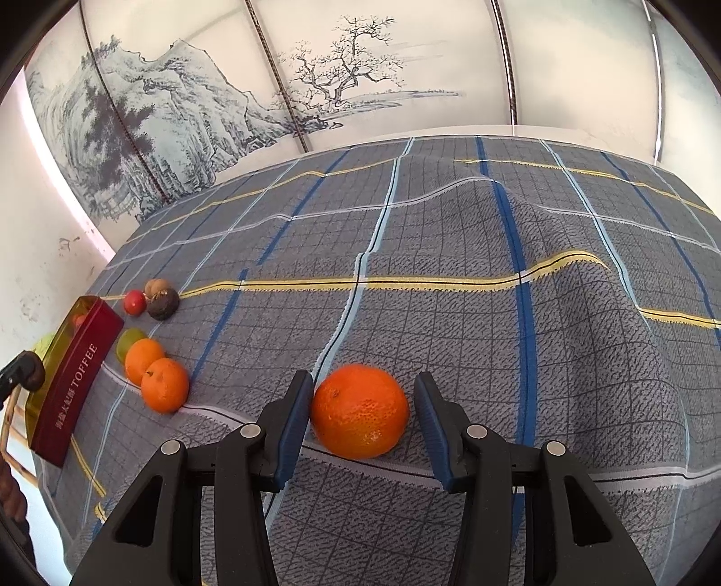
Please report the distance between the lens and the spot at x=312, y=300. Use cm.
18.7 cm
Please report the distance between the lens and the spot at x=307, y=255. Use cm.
22.5 cm
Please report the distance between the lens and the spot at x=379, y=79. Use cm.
43.9 cm
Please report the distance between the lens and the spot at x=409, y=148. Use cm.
34.5 cm
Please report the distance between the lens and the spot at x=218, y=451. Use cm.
6.2 cm
